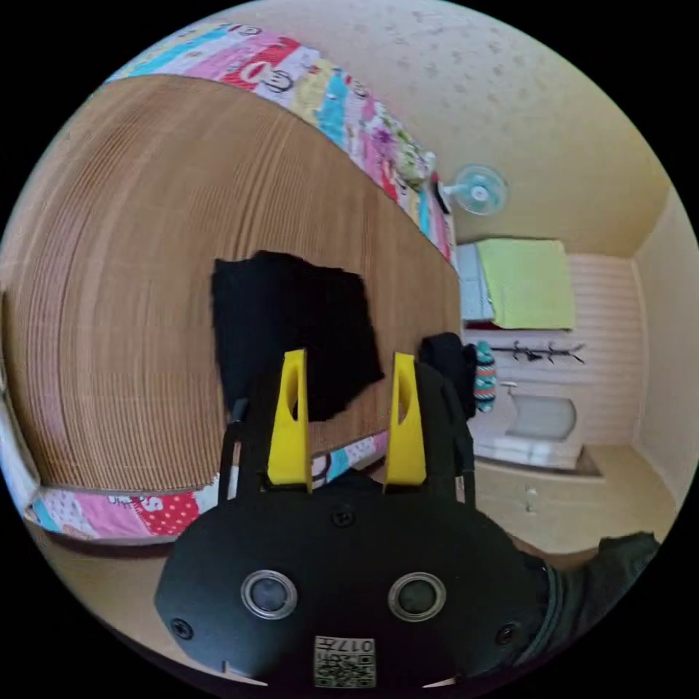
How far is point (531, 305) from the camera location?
5.762 feet

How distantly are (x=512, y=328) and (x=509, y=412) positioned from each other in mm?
1111

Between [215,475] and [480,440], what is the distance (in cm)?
312.2

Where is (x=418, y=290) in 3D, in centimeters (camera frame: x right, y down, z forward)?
(30.9, -30.7, 89.9)

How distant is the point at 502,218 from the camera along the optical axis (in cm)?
149.5

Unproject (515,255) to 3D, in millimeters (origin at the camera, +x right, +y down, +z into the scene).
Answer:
(1913, -1186, 1757)

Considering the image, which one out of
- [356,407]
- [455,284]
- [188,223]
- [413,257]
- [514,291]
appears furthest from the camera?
[514,291]

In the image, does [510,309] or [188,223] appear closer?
[188,223]

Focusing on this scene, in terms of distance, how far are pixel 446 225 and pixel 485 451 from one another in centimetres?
282.1

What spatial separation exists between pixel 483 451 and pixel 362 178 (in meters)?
3.243

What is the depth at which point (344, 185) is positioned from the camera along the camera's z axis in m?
0.533

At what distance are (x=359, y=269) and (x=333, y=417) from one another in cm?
44.5

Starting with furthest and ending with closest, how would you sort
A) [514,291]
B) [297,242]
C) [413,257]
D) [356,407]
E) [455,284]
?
[514,291], [455,284], [413,257], [356,407], [297,242]

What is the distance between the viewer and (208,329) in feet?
1.000

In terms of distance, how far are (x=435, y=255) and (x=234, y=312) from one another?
3.837ft

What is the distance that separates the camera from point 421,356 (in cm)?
88.5

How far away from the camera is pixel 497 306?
1.998 meters

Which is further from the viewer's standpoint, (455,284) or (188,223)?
(455,284)

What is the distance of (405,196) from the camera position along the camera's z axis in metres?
0.860

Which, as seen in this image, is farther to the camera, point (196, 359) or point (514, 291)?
point (514, 291)

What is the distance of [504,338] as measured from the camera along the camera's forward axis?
2.177m

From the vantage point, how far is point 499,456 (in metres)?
2.188

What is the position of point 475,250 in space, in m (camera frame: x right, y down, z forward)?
(1.488, -1.288, 2.020)
